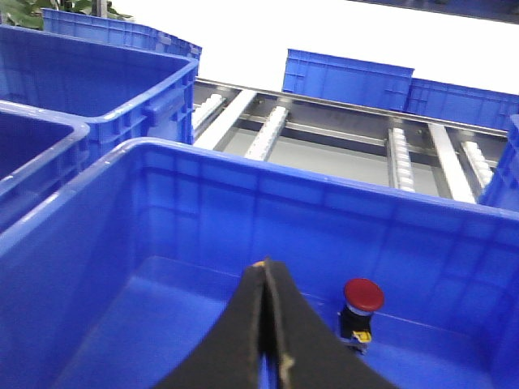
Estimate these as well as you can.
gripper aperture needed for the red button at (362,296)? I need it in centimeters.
Approximately 3.7 centimeters.
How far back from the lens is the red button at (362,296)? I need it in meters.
About 0.371 meters from the camera.
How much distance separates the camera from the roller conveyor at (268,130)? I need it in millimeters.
846 millimeters.
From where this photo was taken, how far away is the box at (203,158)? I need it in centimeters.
It's 40.2 centimeters away.
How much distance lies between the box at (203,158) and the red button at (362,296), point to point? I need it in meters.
It's about 0.203 meters.
